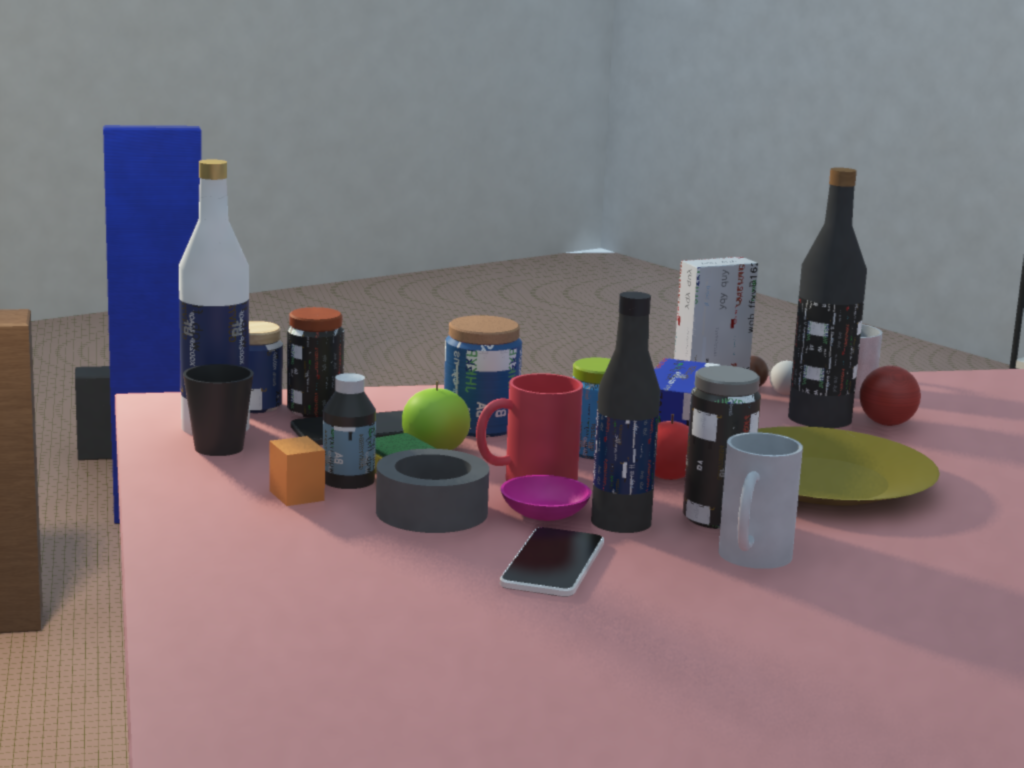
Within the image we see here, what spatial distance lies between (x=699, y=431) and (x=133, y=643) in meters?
0.586

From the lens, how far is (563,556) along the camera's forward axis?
157.7 cm

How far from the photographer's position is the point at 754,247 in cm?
614.3

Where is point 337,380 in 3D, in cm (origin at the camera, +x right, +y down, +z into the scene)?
(-17.8, -0.4, 173.6)

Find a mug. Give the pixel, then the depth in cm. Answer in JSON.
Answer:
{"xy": [538, 426], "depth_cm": 174.4}

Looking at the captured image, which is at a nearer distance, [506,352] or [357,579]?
[357,579]

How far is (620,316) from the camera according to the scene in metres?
1.626

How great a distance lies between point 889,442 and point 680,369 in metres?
0.246

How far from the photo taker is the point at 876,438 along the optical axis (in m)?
1.910

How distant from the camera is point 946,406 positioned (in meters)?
2.122

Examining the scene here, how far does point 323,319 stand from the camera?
1.942m

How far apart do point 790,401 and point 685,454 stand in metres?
0.300

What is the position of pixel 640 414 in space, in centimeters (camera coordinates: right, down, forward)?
(12.3, 2.9, 163.0)

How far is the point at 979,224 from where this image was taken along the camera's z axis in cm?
536.1

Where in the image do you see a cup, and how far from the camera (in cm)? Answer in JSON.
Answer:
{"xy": [218, 407], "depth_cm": 180.9}

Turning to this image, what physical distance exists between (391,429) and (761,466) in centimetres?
51.0

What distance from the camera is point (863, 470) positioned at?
73.23 inches

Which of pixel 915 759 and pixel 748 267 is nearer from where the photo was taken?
pixel 915 759

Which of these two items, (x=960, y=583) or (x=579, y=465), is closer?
(x=960, y=583)
